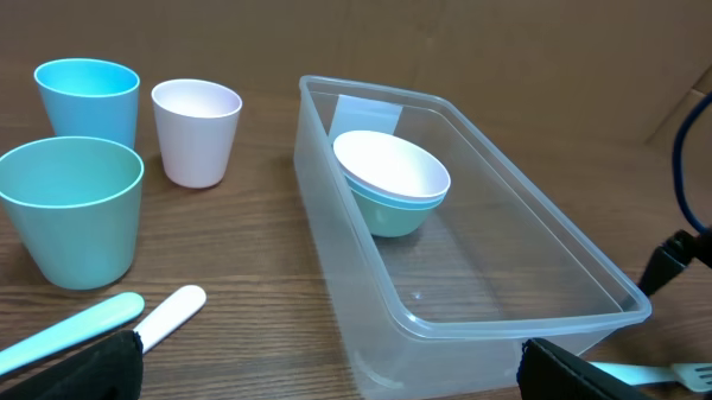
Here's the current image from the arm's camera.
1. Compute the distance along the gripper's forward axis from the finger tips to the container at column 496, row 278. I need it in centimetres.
22.9 centimetres
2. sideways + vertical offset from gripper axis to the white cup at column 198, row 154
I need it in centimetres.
Left by 12.0 centimetres / down by 3.1 centimetres
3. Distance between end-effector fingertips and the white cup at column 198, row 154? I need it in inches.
11.3 inches
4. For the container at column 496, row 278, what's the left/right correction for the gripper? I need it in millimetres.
Right by 154 millimetres
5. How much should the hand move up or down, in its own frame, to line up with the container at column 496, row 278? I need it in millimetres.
Down by 141 millimetres
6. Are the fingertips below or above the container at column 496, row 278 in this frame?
Below
